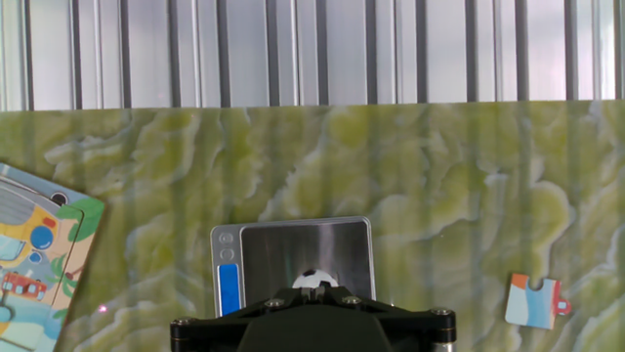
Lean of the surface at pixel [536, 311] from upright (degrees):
89°
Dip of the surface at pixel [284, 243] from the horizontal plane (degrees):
1°
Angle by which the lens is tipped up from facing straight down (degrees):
1°
